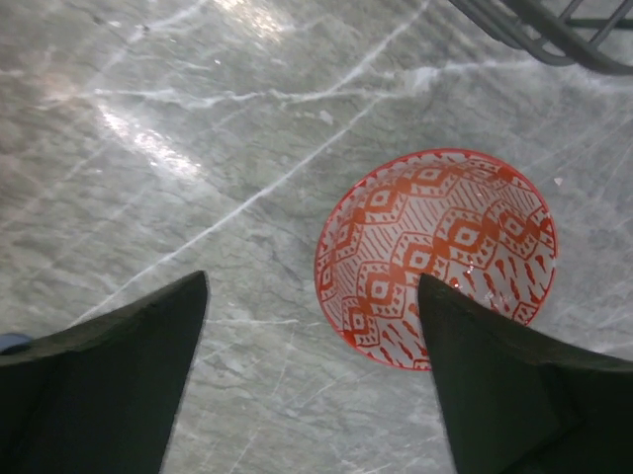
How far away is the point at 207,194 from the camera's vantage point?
0.236 m

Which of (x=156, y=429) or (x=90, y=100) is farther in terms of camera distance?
(x=90, y=100)

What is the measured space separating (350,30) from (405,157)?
8.4 cm

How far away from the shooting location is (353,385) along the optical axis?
283mm

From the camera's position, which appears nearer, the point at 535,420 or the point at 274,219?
the point at 535,420

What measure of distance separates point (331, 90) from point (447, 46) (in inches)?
2.56

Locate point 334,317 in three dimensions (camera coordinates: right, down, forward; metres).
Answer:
(0.006, 0.042, 0.200)

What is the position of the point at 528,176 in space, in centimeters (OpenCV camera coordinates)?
(12.1, -3.5, 22.7)

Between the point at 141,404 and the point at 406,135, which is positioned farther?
the point at 406,135

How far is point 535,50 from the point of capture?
203 millimetres

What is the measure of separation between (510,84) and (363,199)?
10.3 centimetres

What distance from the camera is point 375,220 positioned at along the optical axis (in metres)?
0.225

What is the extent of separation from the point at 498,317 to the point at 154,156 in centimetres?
20.6

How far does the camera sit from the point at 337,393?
28.6cm

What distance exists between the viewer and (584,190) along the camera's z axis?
23.0 centimetres

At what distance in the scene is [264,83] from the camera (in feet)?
0.700

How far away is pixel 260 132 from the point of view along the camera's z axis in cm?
22.2

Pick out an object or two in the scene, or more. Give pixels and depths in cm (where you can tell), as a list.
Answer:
- red-patterned bowl (434,259): 23.6 cm
- counter (148,148): 22.7 cm
- wire rack (555,25)
